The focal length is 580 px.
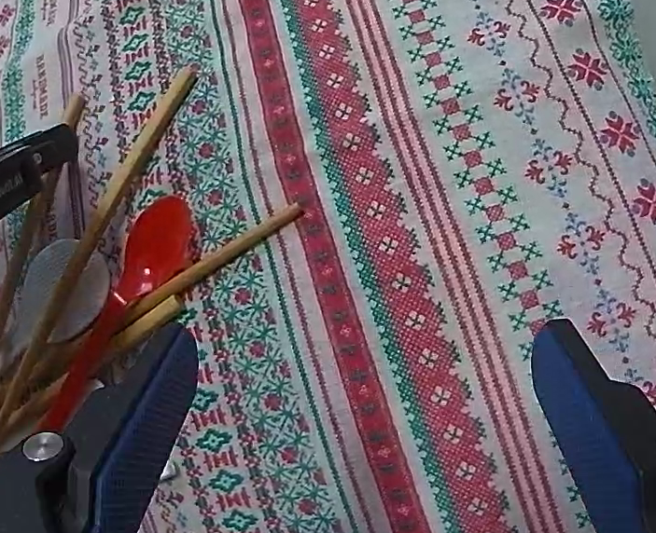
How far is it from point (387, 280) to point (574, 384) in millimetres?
121

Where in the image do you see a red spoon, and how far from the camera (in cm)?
[154,243], 23.6 cm

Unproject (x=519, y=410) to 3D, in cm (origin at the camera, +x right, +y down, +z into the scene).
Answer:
(6.7, 5.3, 19.4)

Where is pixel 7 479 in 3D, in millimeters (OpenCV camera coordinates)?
(-48, 34, 73)

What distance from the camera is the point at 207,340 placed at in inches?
9.31

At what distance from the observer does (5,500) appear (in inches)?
2.71

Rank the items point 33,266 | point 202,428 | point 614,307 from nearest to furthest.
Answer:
1. point 614,307
2. point 202,428
3. point 33,266

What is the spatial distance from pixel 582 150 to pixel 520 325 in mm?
68

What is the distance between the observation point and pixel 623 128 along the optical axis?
0.625ft

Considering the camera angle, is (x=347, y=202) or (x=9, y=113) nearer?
(x=347, y=202)

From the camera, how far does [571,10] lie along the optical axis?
19.8cm

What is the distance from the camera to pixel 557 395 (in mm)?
104

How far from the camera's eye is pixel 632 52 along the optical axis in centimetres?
19.9

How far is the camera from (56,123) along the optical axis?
28.3 centimetres

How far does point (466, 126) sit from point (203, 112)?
117 mm

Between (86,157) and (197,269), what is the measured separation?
0.094 metres

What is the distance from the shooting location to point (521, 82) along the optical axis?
7.96 inches

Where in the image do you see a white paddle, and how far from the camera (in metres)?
(76, 313), 0.252 metres

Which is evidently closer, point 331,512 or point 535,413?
point 535,413
